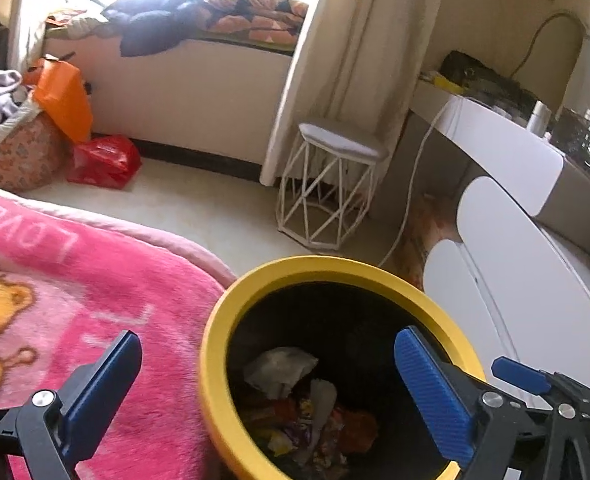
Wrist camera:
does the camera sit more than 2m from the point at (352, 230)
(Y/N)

N

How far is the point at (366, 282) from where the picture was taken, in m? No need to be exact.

0.33m

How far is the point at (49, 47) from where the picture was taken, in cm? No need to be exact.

102cm

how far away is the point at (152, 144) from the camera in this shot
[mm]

1391mm

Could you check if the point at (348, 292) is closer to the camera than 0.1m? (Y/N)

N

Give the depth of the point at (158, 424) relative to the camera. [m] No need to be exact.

0.17m

